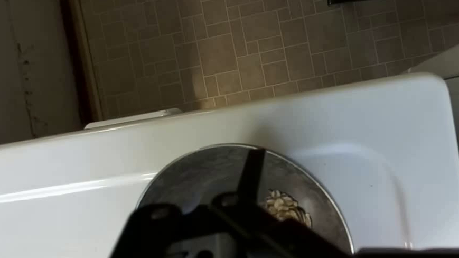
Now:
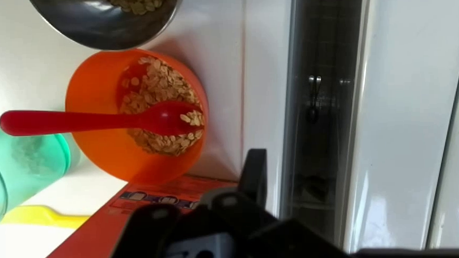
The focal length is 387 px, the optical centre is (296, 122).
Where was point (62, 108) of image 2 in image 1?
out of view
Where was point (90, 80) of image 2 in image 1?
out of view
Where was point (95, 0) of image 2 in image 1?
out of view
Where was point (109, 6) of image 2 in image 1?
out of view
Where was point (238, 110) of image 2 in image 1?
out of view
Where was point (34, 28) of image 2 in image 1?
out of view
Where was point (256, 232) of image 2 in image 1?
on the gripper
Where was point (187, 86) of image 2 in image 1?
out of view
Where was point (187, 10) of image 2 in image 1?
out of view
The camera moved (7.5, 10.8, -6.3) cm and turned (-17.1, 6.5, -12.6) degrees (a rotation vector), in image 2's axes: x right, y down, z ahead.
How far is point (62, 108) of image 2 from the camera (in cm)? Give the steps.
Same point in image 1: out of view, so can't triangulate
Depth by eye ≈ 37.0 cm
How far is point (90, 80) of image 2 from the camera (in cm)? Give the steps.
Same point in image 1: out of view, so can't triangulate
Depth by eye ≈ 31.9 cm
